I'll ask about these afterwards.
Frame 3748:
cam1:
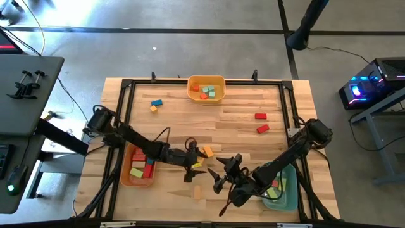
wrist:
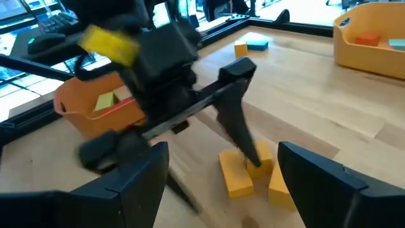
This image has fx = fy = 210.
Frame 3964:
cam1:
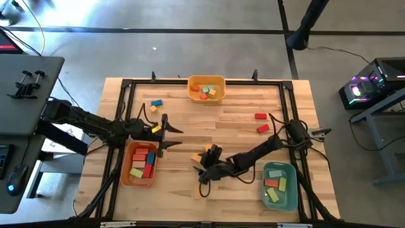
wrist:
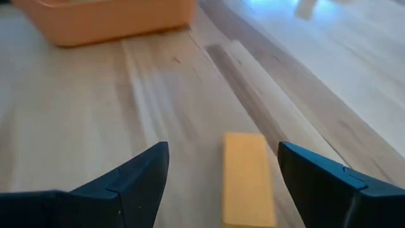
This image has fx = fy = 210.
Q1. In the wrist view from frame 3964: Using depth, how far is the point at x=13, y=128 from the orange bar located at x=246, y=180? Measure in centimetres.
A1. Approximately 19.2cm.

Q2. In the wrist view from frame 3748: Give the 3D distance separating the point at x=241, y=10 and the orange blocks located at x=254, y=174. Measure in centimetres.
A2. Straight line: 329.5cm.

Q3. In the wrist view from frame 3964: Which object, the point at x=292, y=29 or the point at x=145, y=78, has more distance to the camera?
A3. The farther one is the point at x=292, y=29.

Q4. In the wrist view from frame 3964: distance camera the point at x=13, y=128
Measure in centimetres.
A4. It's about 16.9cm away.

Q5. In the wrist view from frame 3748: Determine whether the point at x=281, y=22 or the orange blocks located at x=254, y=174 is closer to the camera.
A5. The orange blocks located at x=254, y=174 is nearer.

